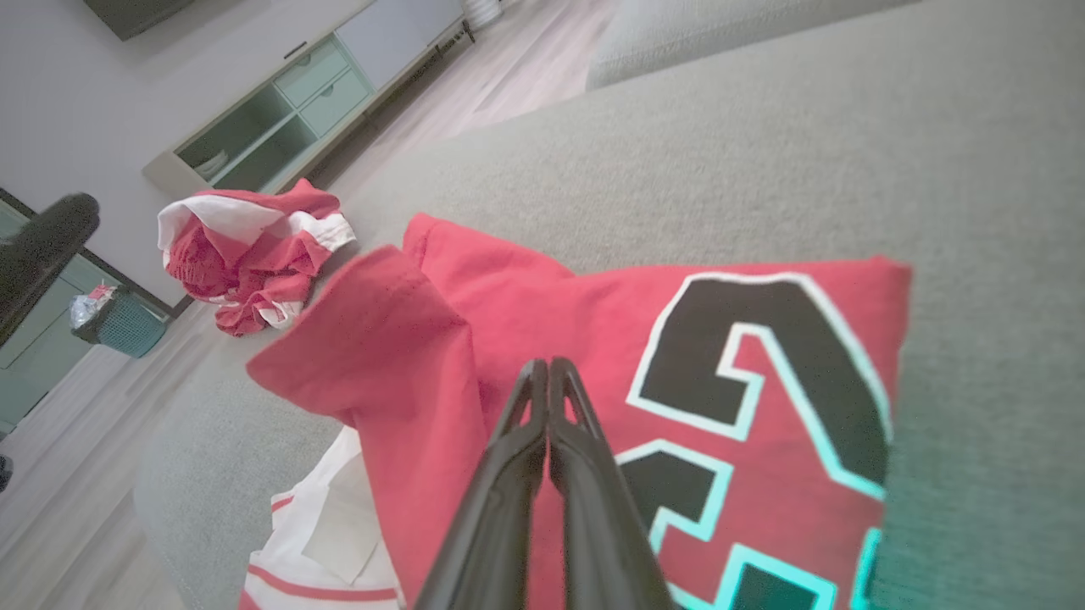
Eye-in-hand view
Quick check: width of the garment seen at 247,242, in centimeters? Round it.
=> 15 centimeters
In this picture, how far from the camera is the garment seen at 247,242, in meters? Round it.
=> 0.35 meters
